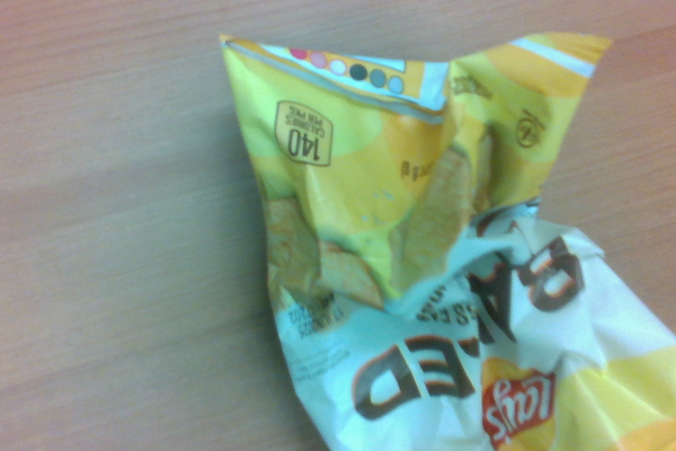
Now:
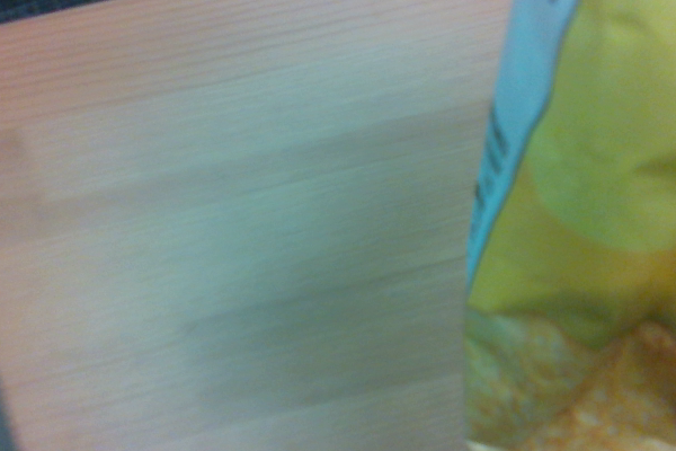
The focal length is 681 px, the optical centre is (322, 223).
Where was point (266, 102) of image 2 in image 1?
[36, 136]
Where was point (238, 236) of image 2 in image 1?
[9, 296]
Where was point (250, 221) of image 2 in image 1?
[24, 278]
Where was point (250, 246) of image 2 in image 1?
[25, 307]
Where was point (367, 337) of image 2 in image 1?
[170, 403]
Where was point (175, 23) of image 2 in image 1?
out of view
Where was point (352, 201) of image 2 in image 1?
[147, 250]
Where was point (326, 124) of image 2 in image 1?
[111, 162]
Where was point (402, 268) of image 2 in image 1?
[209, 324]
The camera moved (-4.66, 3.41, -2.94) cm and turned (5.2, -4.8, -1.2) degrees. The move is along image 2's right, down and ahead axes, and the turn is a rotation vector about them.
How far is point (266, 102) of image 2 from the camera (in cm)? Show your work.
In image 1: (36, 136)
Lens distortion: small
With the camera's turn undone = (36, 136) rotated by (-5.2, 4.8, 1.2) degrees = (104, 195)
Disparity in x = 104 - 266 = -162 px
Pixels from centre = 104 - 322 = -218 px
Depth = (focal length · move right - pixels from centre · move ahead) / disparity = (681 · (-4.66) - (-218) · (-2.94)) / (-162) = (-3173.46 - 640.92) / (-162) = -3814.38 / (-162) = 23.5 cm
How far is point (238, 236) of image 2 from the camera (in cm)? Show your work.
In image 1: (9, 296)
Lens distortion: small
With the camera's turn undone = (9, 296) rotated by (-5.2, 4.8, 1.2) degrees = (70, 350)
Disparity in x = 70 - 238 = -168 px
Pixels from centre = 70 - 322 = -252 px
Depth = (focal length · move right - pixels from centre · move ahead) / disparity = (681 · (-4.66) - (-252) · (-2.94)) / (-168) = (-3173.46 - 740.88) / (-168) = -3914.34 / (-168) = 23.3 cm
